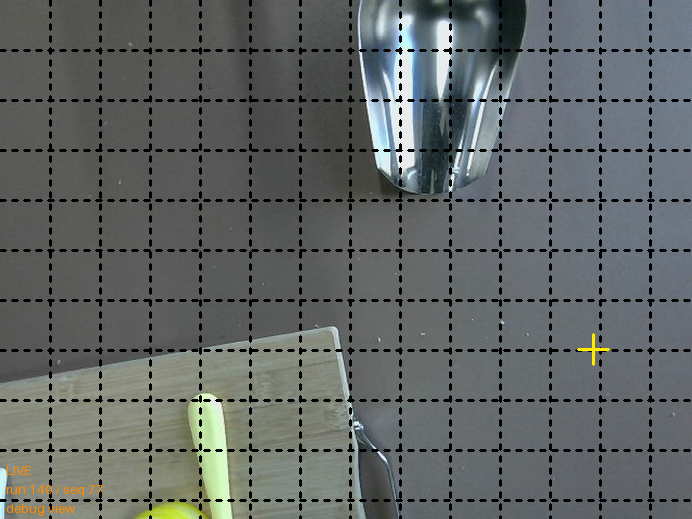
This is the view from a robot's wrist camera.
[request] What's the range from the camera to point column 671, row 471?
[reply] About 12 inches
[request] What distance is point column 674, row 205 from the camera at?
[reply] About 12 inches
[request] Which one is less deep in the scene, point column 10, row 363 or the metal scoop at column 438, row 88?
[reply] The metal scoop at column 438, row 88
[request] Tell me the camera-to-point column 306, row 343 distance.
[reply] About 13 inches
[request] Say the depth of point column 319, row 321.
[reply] About 13 inches
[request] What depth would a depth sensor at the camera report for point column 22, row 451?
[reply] About 13 inches
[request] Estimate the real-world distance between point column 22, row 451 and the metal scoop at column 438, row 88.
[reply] About 14 inches
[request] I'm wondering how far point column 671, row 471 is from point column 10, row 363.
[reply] About 18 inches
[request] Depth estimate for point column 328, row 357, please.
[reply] About 13 inches
